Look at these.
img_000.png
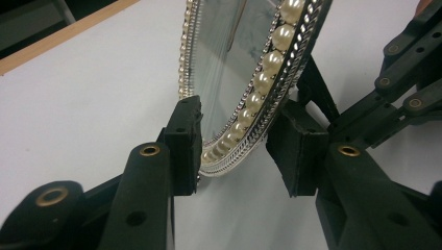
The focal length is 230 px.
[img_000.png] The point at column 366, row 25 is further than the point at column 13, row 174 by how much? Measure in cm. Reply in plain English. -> Along the optical axis, the point at column 366, row 25 lies beyond the point at column 13, row 174 by 11.6 cm.
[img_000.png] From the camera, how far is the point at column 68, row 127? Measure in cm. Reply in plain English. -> The depth of the point at column 68, row 127 is 20.2 cm.
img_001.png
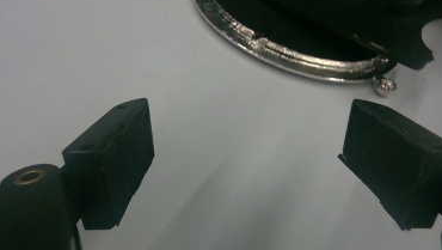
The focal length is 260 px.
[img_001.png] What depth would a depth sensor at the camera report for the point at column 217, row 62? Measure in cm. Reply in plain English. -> The point at column 217, row 62 is at a depth of 17.8 cm.
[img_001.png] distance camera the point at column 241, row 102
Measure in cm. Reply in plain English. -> In camera coordinates, the point at column 241, row 102 has a depth of 16.0 cm.
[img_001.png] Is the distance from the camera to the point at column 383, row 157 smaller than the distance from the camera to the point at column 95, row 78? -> yep
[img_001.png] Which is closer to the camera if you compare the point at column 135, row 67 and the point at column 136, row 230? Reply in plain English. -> Depth-wise, of the point at column 135, row 67 and the point at column 136, row 230, the nearer is the point at column 136, row 230.
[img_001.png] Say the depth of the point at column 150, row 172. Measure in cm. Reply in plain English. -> The z-distance from the camera to the point at column 150, row 172 is 13.3 cm.
